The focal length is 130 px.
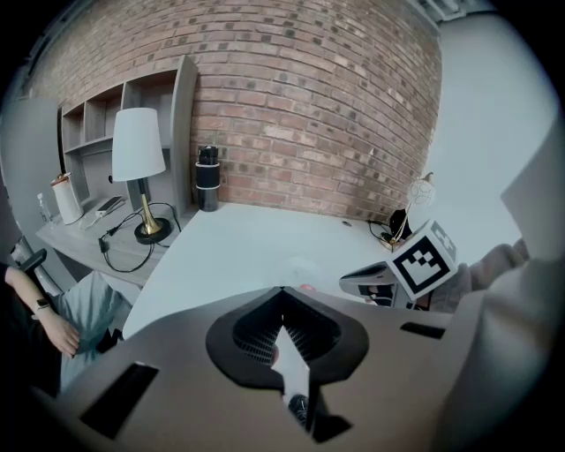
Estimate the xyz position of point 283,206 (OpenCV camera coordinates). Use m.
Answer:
(0.014, -0.090, 0.662)

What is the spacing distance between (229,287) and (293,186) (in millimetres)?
499

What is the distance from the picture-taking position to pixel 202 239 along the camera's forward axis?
0.38 meters

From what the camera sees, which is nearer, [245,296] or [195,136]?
[245,296]

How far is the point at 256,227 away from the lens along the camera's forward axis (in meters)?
0.49

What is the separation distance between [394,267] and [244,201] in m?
0.61

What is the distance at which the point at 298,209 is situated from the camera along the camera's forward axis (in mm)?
683

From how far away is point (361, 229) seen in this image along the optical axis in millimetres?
672

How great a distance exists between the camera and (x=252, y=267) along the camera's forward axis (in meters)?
0.33

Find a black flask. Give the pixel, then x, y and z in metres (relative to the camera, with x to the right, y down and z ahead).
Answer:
(207,178), at (-0.263, -0.164, 0.434)

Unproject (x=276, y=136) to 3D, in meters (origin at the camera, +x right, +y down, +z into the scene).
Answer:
(-0.017, -0.359, 0.488)

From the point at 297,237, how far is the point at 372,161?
56.1cm

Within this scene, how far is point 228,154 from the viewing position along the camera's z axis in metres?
0.50

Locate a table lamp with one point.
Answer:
(139,146)

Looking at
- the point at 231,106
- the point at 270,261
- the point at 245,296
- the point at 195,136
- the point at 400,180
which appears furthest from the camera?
the point at 400,180

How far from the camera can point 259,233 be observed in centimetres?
46.3

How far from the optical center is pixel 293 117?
17.87 inches

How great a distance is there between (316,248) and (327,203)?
1.065 feet

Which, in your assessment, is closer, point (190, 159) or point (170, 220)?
point (170, 220)
